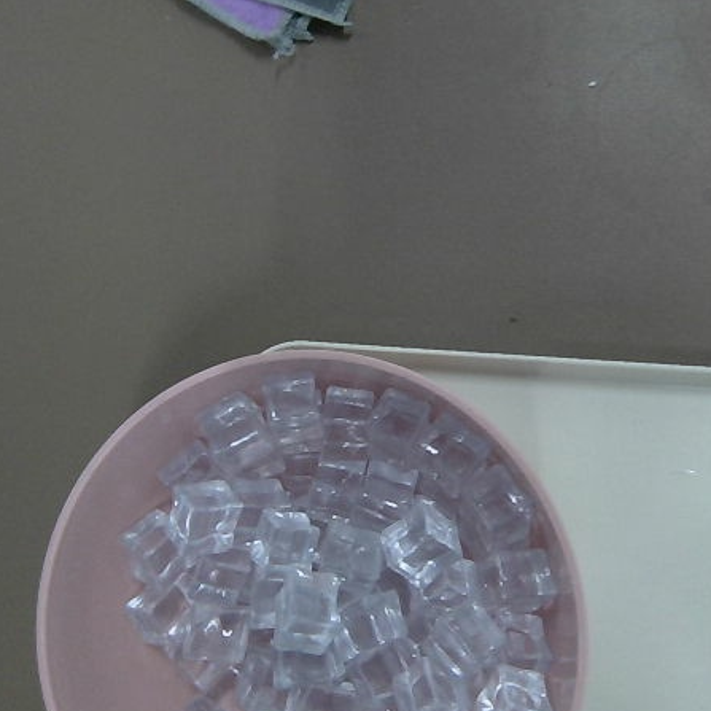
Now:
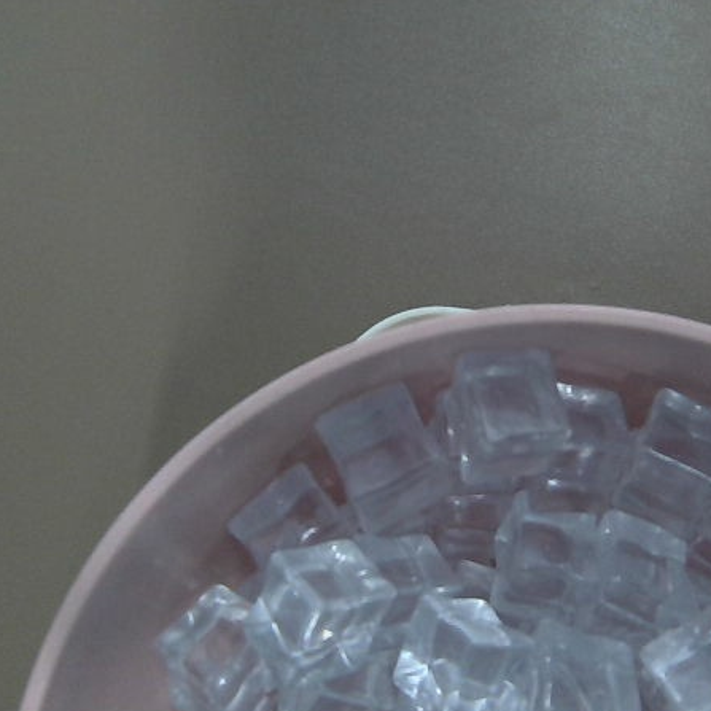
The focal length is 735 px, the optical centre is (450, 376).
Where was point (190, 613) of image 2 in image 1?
moved
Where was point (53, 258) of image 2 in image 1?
out of view
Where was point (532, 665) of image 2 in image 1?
moved
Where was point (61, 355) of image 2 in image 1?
out of view
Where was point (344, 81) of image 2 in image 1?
out of view
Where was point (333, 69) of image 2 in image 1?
out of view
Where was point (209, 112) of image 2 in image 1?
out of view
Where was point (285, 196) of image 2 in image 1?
out of view
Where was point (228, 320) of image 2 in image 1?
out of view
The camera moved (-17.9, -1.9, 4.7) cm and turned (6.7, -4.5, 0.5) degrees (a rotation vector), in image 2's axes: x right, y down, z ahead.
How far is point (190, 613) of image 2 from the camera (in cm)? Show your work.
Same point in image 1: it moved, so can't triangulate
Depth by eye ≈ 19.6 cm
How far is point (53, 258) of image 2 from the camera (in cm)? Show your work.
Same point in image 1: out of view, so can't triangulate
Depth by eye ≈ 40.6 cm
